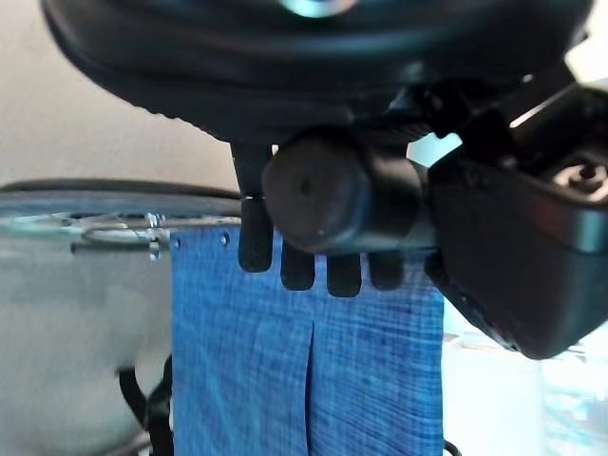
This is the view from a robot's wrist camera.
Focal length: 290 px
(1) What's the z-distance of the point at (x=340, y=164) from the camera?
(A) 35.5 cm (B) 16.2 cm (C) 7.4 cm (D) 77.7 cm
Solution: C
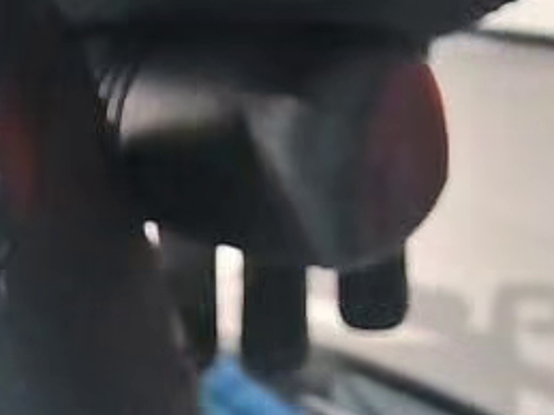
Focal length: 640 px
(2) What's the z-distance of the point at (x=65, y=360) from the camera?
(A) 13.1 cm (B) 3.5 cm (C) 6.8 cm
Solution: C
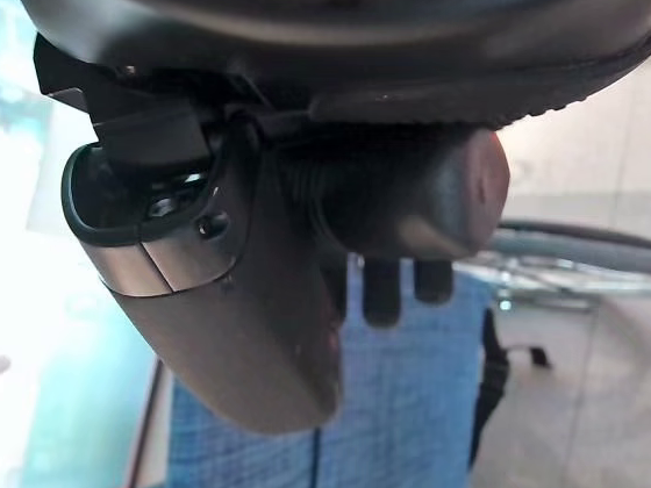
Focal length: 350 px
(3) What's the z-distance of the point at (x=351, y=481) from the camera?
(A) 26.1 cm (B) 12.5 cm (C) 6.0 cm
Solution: A
